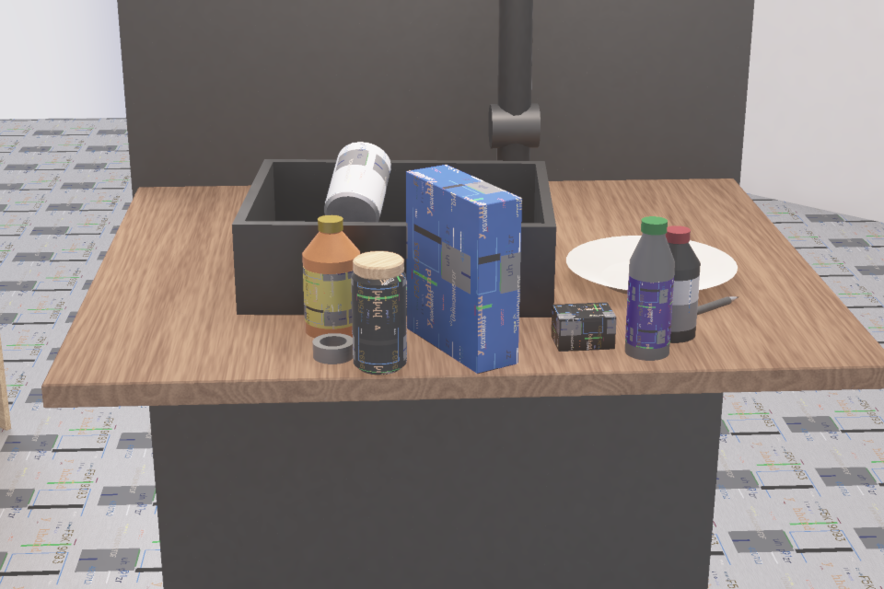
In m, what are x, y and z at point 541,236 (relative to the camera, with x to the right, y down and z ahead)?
(0.123, -0.071, 1.761)

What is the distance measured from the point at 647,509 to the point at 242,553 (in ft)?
2.423

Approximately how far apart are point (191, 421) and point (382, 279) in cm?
99.7

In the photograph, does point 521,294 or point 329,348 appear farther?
point 521,294

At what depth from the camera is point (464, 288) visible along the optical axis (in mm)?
1624

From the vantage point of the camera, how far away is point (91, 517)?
3.017 m

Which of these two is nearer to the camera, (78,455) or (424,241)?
(424,241)

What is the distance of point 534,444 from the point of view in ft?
8.326

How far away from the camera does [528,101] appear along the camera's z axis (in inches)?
86.09

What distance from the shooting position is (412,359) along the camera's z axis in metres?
1.675

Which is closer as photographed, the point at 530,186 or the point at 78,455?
the point at 530,186

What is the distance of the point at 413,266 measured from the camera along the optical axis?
171.7 cm

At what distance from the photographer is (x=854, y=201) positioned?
4954 mm

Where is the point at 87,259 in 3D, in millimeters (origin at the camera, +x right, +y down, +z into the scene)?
(-1123, -109, 4533)

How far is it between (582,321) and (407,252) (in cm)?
22.6

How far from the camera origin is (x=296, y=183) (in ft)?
6.695

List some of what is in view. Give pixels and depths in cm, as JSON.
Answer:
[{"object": "jar", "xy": [378, 313], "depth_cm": 159.9}, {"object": "can", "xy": [358, 183], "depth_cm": 186.6}]

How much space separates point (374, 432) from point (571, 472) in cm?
36.3
